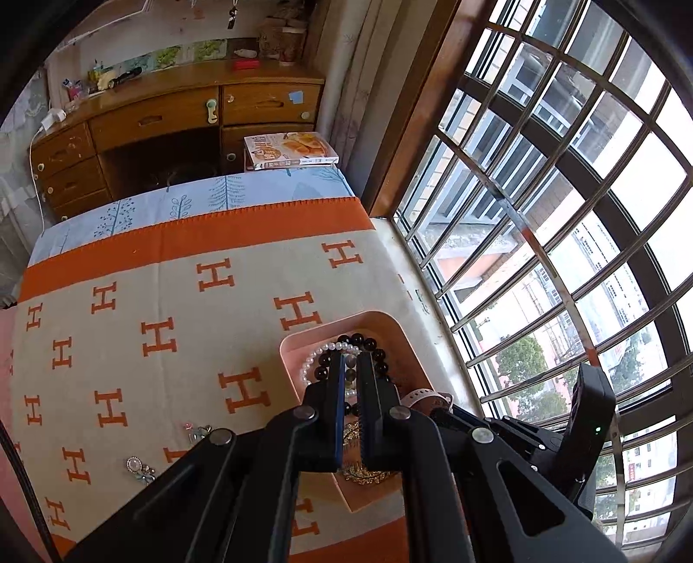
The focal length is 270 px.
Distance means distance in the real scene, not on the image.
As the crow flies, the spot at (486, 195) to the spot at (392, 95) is 41.6 cm.
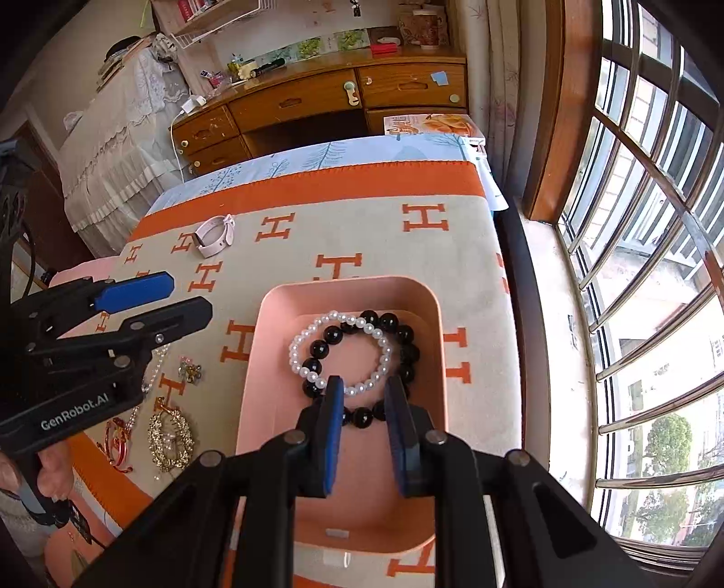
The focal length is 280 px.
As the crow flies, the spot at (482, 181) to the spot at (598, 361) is 46.5 cm.
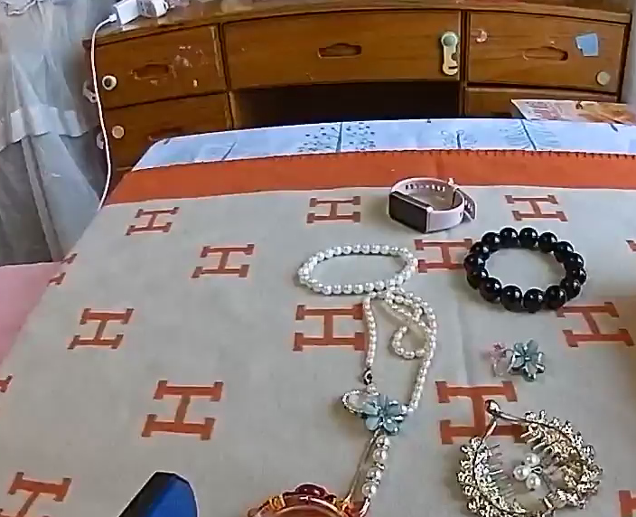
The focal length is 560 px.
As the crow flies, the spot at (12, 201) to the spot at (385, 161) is 114.0 cm.
